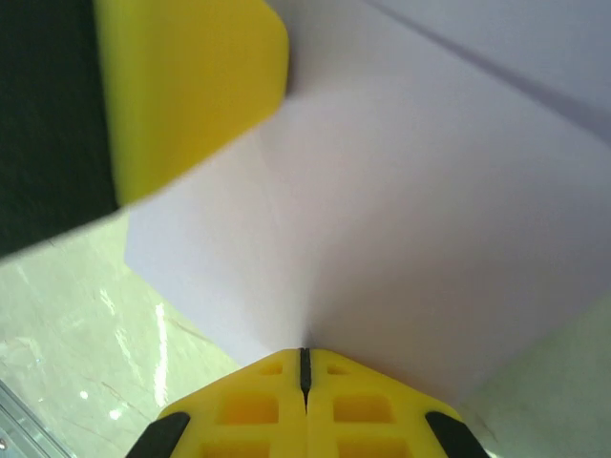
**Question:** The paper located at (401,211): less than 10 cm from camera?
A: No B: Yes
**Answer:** B

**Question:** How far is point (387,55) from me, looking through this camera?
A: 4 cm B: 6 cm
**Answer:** B

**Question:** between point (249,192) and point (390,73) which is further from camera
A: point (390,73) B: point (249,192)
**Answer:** B

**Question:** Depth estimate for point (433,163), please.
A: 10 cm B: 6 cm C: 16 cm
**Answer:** B

